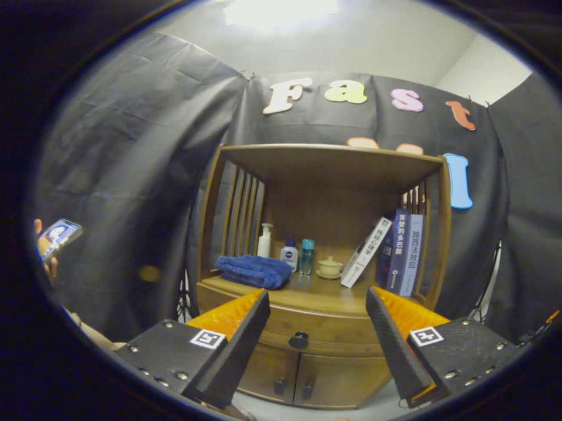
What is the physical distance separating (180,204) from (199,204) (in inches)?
3.93

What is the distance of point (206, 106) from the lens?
83.7cm

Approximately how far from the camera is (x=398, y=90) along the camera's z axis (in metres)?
0.760

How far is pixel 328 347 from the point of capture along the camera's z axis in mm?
290

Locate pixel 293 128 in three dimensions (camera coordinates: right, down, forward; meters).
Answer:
(0.044, -0.471, 0.879)

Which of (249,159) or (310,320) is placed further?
(249,159)

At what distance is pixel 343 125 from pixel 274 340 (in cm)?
97.3

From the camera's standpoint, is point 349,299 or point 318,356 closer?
point 318,356

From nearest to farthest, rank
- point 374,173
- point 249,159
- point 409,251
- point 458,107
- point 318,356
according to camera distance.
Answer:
point 318,356 → point 409,251 → point 374,173 → point 249,159 → point 458,107

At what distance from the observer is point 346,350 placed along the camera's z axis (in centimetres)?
27.7

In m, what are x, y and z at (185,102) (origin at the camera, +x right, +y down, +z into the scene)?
(-0.536, -0.636, 0.743)

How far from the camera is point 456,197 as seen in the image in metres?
0.562

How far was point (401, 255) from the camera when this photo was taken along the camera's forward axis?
0.409m

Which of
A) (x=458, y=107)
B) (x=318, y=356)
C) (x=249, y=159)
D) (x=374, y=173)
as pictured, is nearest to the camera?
(x=318, y=356)

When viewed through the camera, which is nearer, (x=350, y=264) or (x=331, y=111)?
(x=350, y=264)

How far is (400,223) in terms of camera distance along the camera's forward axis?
42.8 cm

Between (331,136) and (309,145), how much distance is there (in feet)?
1.597

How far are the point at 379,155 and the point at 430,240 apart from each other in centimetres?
27.2

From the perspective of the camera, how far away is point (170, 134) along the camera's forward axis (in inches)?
27.27

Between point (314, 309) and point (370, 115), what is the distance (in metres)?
0.972

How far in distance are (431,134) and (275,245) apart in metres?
0.962

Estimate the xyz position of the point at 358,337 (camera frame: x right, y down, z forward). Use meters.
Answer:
(0.139, 0.293, 0.279)

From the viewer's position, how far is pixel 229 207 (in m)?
0.540
